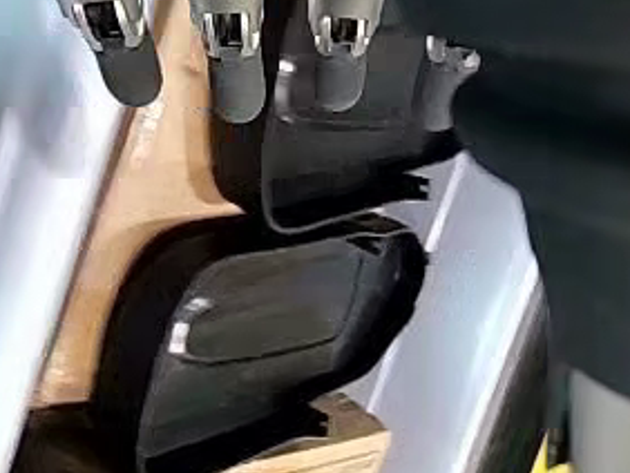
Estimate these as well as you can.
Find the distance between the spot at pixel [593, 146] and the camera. 0.057 m
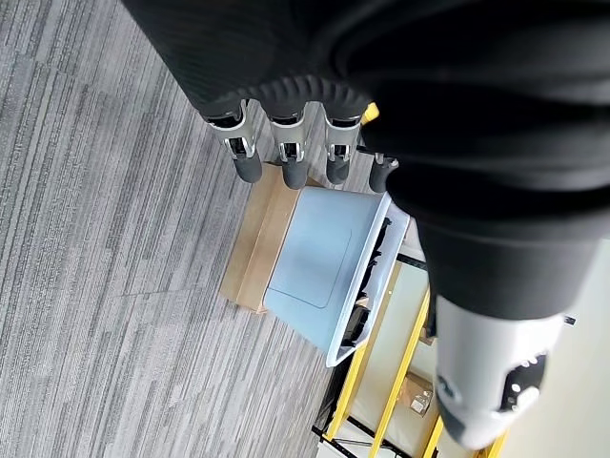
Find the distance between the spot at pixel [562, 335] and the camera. 1.836 m
